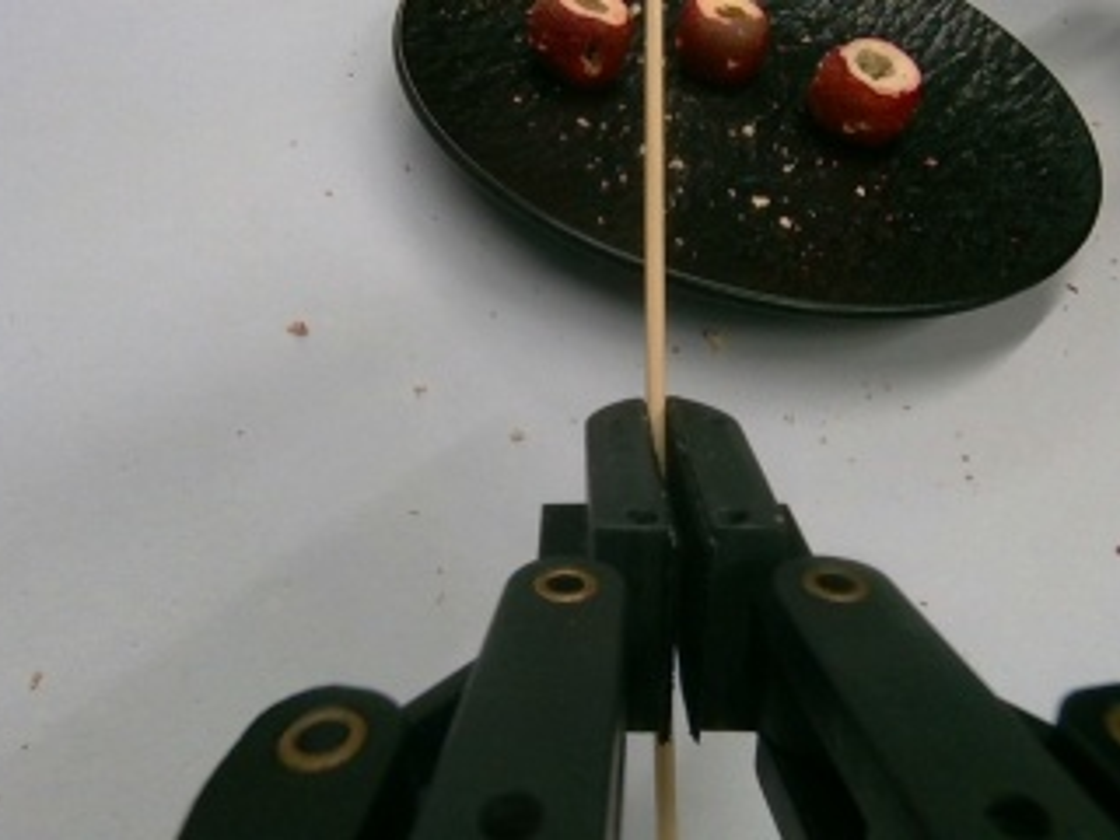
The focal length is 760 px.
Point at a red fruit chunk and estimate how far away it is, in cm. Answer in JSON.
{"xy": [869, 78], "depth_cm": 21.6}
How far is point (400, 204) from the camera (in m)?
0.20
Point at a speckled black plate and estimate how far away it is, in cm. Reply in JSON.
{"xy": [929, 225], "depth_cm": 20.6}
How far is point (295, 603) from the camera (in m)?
0.14
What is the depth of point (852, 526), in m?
0.16
